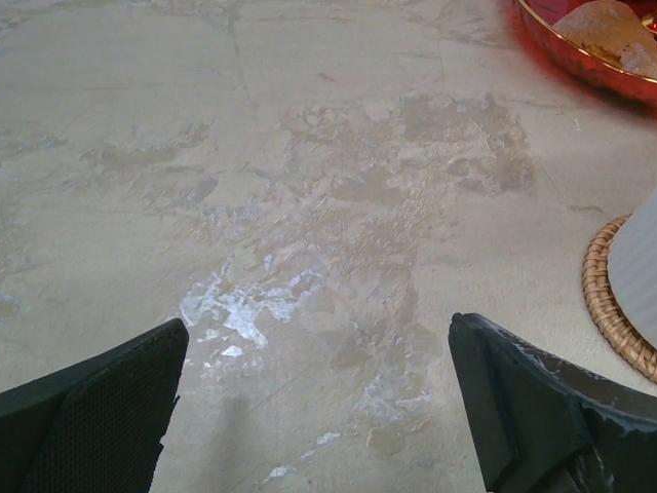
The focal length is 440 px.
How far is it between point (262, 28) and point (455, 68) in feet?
0.456

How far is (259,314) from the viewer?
20.1 centimetres

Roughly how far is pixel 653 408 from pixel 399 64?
27.0 centimetres

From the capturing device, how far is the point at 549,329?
0.194m

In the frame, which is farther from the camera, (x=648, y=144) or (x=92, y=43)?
(x=92, y=43)

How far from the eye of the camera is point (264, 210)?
0.232 metres

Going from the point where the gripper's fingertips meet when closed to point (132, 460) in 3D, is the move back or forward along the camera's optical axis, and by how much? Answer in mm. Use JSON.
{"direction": "back", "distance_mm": 39}

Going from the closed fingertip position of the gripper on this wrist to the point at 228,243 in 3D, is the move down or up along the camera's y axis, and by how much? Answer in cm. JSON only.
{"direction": "up", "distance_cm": 2.8}

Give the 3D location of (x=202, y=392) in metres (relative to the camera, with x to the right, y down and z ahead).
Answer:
(-0.052, 0.061, 0.184)

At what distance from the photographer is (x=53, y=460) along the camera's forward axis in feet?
0.261

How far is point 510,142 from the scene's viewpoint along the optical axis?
255 millimetres

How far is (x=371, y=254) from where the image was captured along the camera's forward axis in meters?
0.217

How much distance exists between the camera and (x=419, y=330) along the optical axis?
196 millimetres

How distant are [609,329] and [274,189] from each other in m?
0.175

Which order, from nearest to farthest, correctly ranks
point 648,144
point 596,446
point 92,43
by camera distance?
point 596,446, point 648,144, point 92,43

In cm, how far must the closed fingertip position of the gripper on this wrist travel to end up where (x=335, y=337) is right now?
4.9

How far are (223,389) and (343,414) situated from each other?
0.167ft

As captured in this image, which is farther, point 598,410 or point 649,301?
point 649,301

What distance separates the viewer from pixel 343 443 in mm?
172

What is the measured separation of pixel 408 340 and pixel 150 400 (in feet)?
0.365

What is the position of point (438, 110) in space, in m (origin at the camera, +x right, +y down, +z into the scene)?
(0.068, -0.084, 0.270)

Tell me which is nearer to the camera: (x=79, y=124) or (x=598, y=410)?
(x=598, y=410)

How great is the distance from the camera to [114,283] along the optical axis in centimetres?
21.2

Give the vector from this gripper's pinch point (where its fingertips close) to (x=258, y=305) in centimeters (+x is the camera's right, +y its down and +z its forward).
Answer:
(-3.1, 0.1, 5.6)

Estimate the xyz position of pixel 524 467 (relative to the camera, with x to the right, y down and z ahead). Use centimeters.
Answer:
(4.2, 4.7, 9.1)

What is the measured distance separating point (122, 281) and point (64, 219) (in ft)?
0.174

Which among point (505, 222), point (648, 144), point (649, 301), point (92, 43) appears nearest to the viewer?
point (649, 301)
